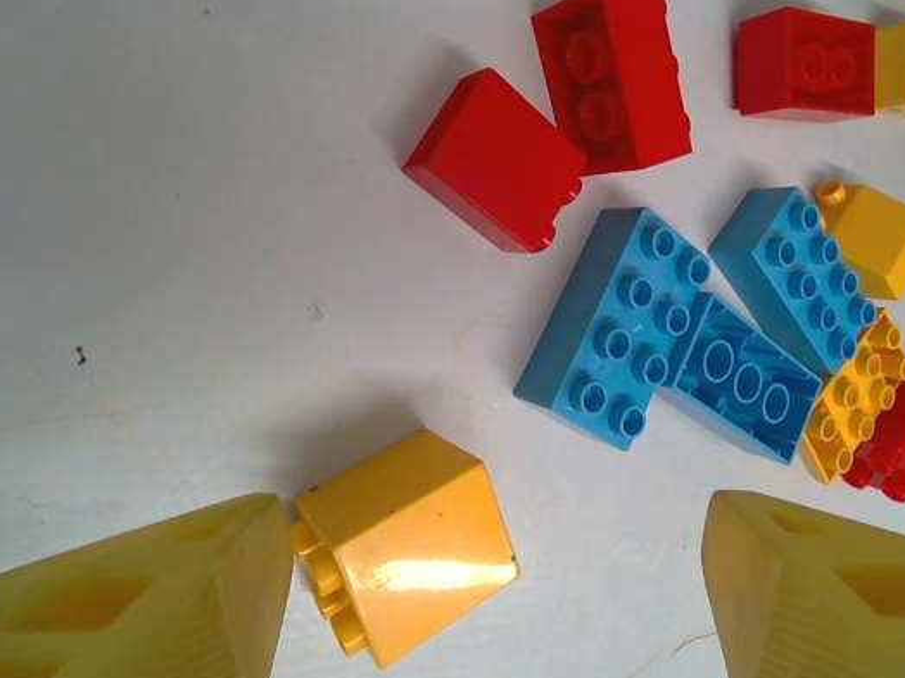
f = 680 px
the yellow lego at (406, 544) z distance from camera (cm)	14.5
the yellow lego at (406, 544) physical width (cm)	4.4
